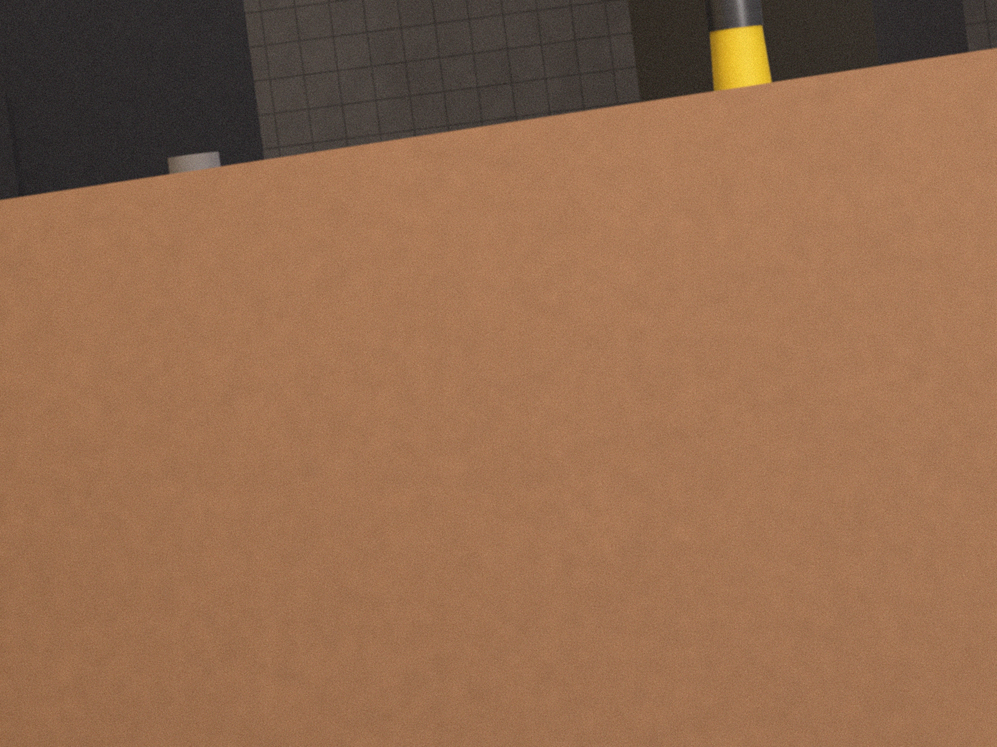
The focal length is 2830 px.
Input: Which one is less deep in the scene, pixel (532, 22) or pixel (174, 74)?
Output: Pixel (174, 74)
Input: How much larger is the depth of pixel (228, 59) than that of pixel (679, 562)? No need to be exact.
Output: 1.1 metres
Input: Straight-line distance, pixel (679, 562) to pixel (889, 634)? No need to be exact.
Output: 0.1 metres
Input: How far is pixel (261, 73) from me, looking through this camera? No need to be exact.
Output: 4.3 metres
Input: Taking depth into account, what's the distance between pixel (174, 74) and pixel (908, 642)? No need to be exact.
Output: 1.2 metres
